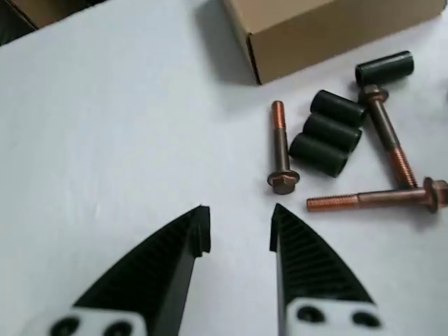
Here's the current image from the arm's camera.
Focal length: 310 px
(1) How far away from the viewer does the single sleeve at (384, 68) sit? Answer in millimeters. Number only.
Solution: 220
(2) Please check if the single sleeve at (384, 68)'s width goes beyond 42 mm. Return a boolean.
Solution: false
